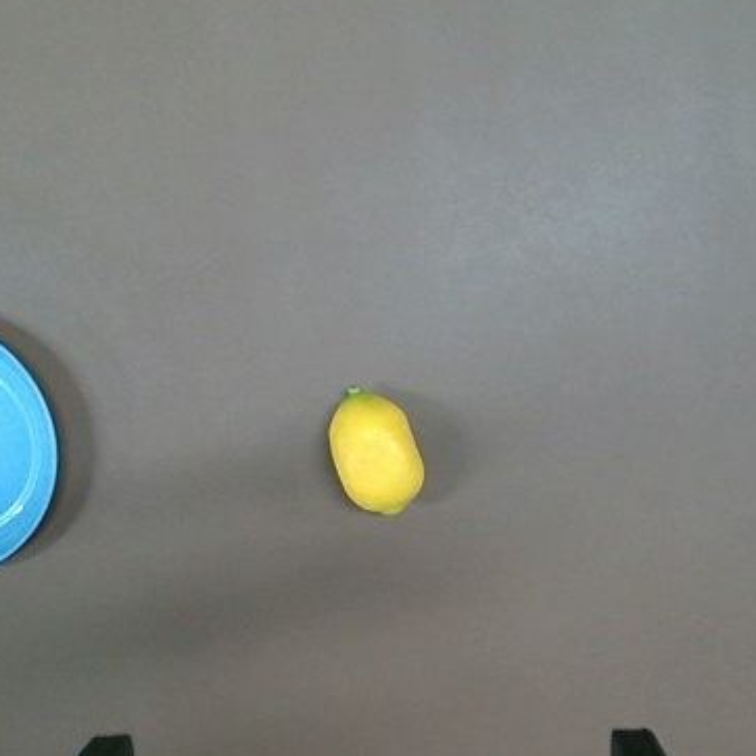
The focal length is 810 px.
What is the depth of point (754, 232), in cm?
57.1
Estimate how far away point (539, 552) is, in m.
0.61
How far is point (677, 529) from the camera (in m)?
0.61
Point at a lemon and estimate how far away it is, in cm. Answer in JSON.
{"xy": [374, 454], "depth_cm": 54.3}
